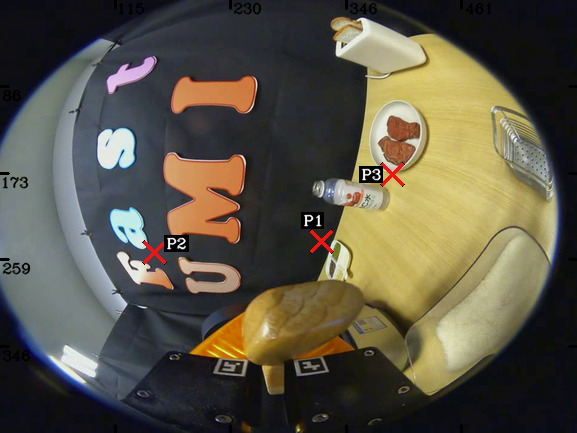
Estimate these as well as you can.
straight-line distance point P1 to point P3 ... 453mm
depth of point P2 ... 705mm
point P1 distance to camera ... 786mm
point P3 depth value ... 418mm
